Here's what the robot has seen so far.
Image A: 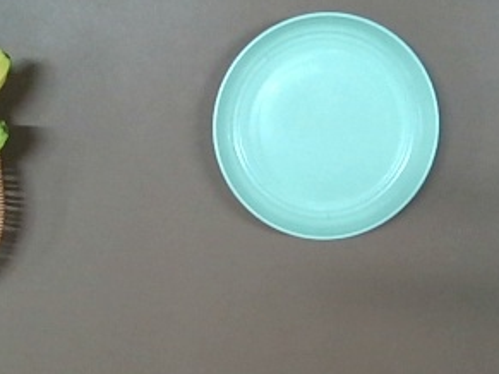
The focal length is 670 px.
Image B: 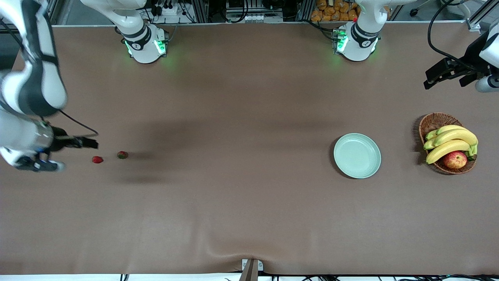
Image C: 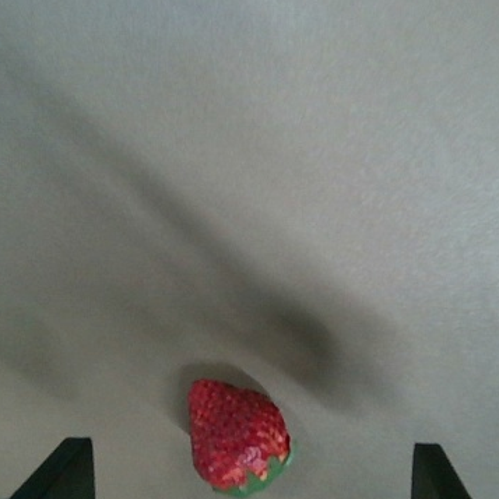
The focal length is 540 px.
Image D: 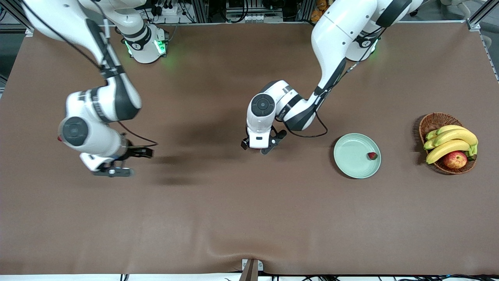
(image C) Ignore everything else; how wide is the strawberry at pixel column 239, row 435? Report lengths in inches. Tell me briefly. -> Somewhere near 1.2 inches.
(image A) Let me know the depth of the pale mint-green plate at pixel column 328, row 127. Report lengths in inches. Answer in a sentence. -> It's roughly 23.7 inches from the lens.
